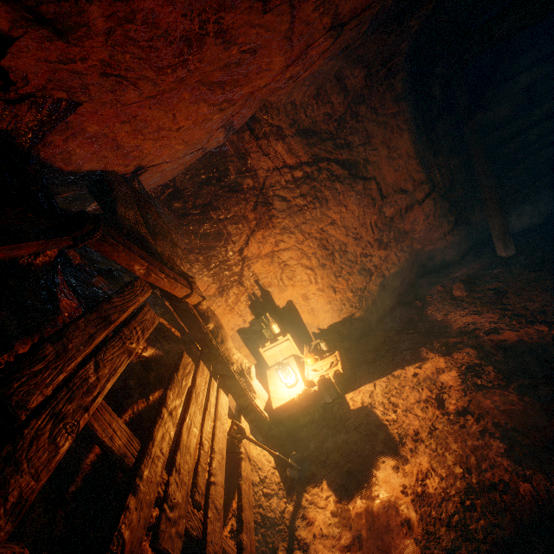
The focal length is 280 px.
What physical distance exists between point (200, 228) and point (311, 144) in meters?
2.59

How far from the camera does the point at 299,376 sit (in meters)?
4.64

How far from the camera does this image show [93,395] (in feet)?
5.71

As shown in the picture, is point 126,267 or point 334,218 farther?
point 334,218

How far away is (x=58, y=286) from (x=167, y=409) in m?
1.48

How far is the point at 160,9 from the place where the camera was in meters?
1.36

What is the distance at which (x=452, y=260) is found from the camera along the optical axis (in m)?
6.45

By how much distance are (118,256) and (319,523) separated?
358cm

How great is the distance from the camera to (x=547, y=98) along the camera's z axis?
552 centimetres

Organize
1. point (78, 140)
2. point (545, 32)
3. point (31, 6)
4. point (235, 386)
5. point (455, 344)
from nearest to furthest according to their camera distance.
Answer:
point (31, 6) → point (78, 140) → point (235, 386) → point (455, 344) → point (545, 32)

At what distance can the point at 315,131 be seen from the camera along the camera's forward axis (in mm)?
4988

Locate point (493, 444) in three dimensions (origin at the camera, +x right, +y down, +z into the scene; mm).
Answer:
(2275, 1757, 2906)

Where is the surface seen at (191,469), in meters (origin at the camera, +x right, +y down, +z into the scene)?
(-0.70, 1.58, 2.28)

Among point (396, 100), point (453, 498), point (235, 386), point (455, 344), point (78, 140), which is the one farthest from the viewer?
point (396, 100)

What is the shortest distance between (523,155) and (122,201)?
720cm

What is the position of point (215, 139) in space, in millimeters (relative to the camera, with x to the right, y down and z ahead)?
(-956, -2119, 4277)

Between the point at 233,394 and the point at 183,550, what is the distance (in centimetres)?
167

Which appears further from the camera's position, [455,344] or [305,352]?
[305,352]

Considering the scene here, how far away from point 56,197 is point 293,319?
14.9 ft

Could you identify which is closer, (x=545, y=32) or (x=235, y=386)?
(x=235, y=386)

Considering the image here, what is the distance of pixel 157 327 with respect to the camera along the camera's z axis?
352 centimetres

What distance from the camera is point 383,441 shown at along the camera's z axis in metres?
3.49

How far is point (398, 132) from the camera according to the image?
16.4 ft
